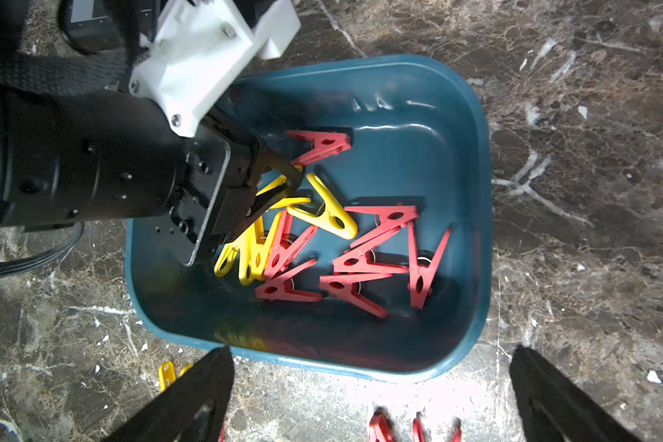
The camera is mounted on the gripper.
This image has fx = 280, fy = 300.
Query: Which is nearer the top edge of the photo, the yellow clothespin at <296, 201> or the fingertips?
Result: The yellow clothespin at <296, 201>.
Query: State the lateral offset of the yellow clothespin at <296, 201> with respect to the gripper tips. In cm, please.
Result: Left: 6.1 cm.
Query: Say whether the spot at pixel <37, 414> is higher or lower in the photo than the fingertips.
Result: Lower.
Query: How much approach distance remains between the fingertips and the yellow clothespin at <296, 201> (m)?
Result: Roughly 0.140 m.
